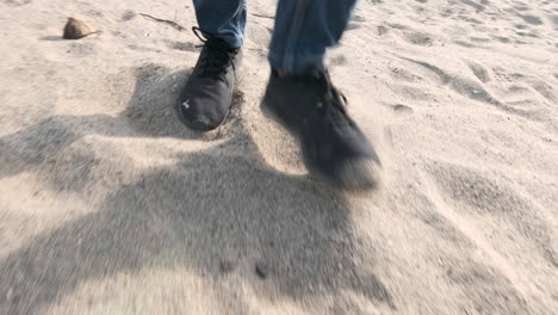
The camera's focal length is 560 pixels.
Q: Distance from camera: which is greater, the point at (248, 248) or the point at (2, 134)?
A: Ranking the point at (248, 248) and the point at (2, 134) by depth, the farther comes out as the point at (2, 134).
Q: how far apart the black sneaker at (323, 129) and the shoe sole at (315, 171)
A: The actual distance between the black sneaker at (323, 129) and the shoe sole at (315, 171) is close to 70 millimetres.
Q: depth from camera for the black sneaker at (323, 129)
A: Measured from the camera, the black sneaker at (323, 129) is 929 millimetres away.
